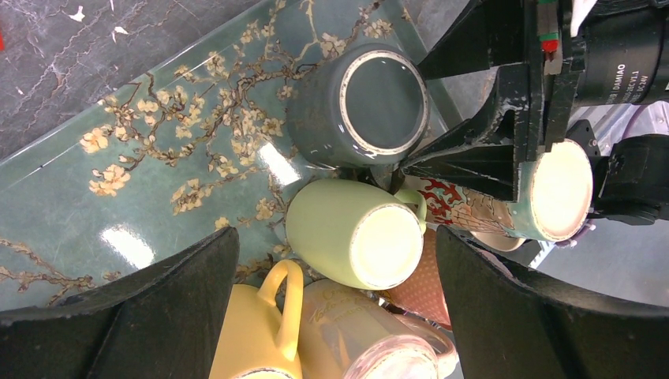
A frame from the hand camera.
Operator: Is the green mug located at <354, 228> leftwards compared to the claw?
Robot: No.
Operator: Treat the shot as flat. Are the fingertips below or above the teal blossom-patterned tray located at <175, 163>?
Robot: Below.
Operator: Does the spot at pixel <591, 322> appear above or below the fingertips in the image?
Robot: Below.
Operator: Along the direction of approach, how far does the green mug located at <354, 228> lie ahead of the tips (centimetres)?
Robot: 3.7 cm.
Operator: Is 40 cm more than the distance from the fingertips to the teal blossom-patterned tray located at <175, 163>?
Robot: Yes.
